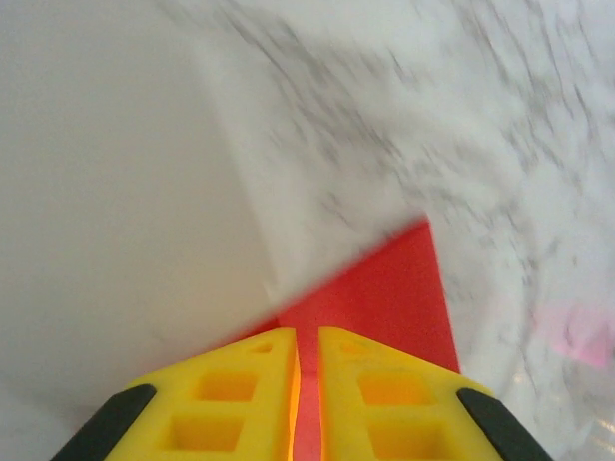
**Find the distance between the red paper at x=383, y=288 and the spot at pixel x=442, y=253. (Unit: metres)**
0.028 metres

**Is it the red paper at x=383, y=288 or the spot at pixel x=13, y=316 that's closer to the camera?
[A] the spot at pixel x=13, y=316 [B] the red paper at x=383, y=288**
A

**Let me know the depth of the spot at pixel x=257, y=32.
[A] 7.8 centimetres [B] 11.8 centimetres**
A

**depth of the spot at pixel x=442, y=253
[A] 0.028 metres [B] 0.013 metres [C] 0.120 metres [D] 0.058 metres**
C

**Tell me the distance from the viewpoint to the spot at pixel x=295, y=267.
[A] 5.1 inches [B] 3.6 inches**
B

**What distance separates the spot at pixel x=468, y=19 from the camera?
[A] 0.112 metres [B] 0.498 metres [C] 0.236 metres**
A

